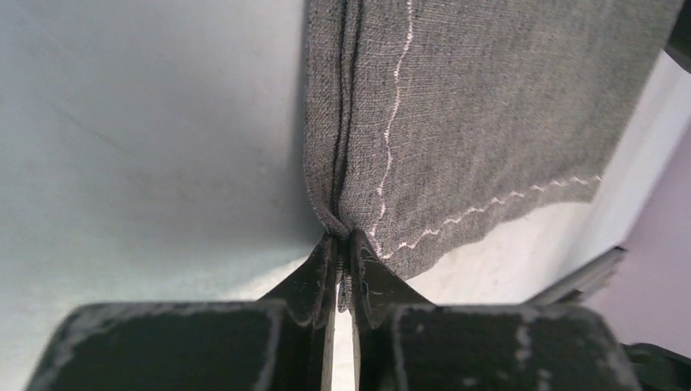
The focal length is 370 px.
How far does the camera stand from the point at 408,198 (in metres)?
0.16

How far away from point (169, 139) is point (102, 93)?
0.02m

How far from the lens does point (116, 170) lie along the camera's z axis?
93 millimetres

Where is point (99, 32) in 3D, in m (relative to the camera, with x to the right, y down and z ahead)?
(-0.054, -0.036, 0.079)

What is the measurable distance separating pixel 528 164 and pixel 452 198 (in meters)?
0.07

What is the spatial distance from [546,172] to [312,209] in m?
0.18

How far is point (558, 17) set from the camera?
0.582 ft

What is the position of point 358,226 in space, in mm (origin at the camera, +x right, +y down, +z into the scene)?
(5, 13, 151)

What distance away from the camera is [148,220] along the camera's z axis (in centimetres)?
10.3

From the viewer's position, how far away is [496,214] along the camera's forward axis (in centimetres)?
22.8

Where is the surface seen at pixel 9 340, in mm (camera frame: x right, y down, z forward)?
(-86, 37, 94)

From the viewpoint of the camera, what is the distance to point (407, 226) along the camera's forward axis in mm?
173

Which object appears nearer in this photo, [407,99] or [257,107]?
[257,107]

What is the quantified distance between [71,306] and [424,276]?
171 millimetres

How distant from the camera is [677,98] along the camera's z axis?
0.44 m

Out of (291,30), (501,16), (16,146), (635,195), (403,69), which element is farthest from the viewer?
(635,195)

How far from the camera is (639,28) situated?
228mm

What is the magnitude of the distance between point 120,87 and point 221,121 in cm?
2.6

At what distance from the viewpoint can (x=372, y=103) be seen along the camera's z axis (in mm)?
129

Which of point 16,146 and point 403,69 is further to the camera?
point 403,69

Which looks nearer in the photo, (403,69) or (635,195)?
(403,69)

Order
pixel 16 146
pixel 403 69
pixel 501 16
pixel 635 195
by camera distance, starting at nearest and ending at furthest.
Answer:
pixel 16 146 → pixel 403 69 → pixel 501 16 → pixel 635 195

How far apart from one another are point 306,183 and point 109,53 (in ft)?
0.22
